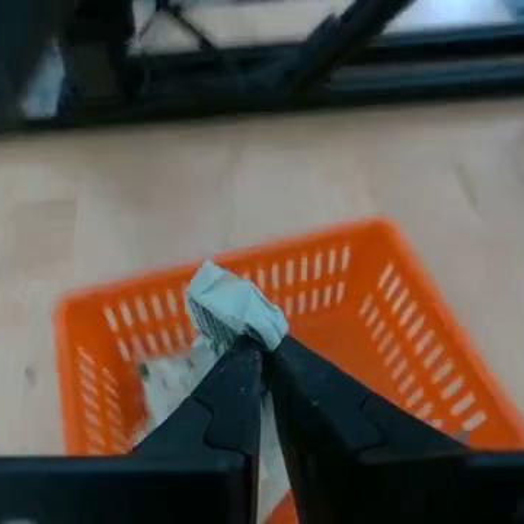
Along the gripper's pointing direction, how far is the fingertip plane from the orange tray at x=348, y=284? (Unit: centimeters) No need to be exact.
Roughly 12 centimeters ahead of the tips.
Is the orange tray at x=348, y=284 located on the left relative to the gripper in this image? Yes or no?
No
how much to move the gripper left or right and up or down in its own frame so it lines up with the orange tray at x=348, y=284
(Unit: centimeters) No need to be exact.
The gripper should go 5 centimeters to the right and 3 centimeters down.
